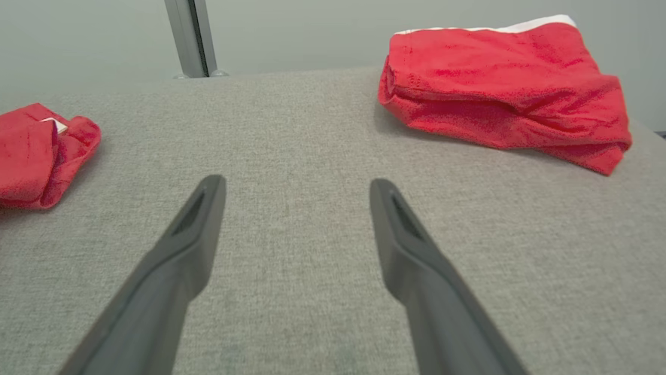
farther-by the point at (138, 117) vs the point at (244, 324)	4.9 inches
the point at (567, 75) to the point at (1, 336) straight line	13.6 inches
the point at (89, 133) camera range	9.1 inches
measured depth of the point at (567, 75)	9.8 inches
distance from camera to the point at (471, 340)	2.6 inches
more remote of the point at (1, 336) and the point at (277, 108)	the point at (277, 108)
spatial distance the point at (471, 340) to the point at (89, 133)	10.1 inches
